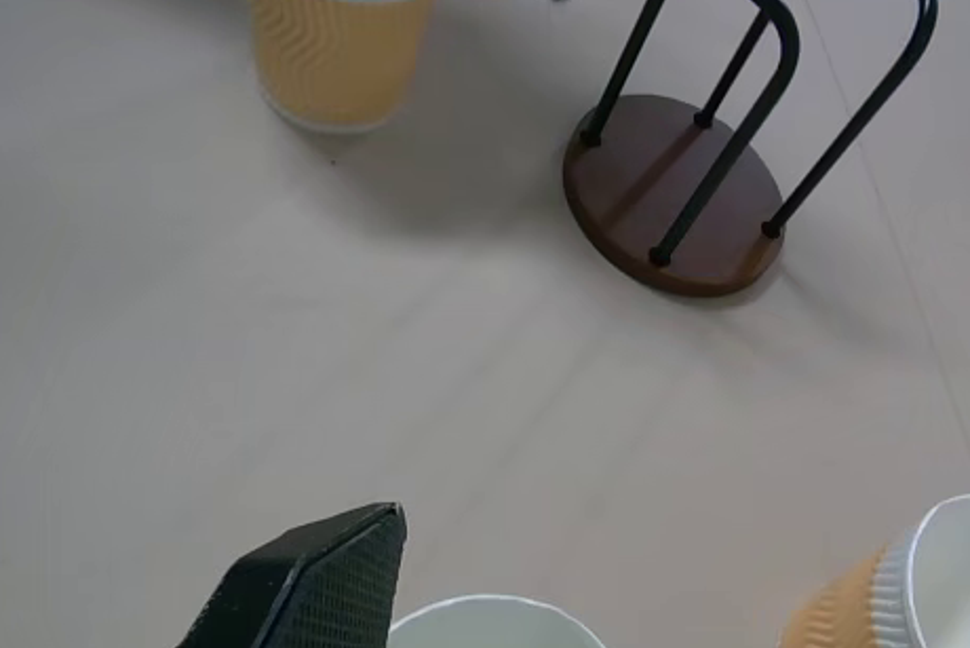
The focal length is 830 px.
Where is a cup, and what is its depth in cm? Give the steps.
Position in the image: (338, 3)
Edges: (254, 33), (422, 33)
Apparent span = 422 - 254 = 168 px
Real span ≈ 5.7 cm
Distance = focal length · real span / apparent span = 830 · 5.7 / 168 = 28.2 cm
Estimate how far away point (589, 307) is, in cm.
33.2
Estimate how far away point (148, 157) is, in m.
0.286
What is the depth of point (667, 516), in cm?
30.8
